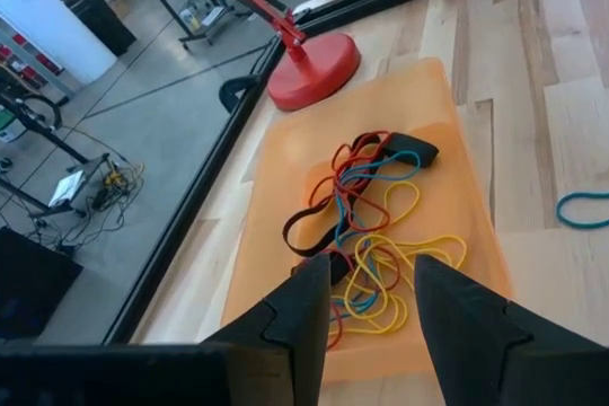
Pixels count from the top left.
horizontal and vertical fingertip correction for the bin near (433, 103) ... 0.088 m right, 0.026 m up
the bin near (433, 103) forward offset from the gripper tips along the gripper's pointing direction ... 0.307 m
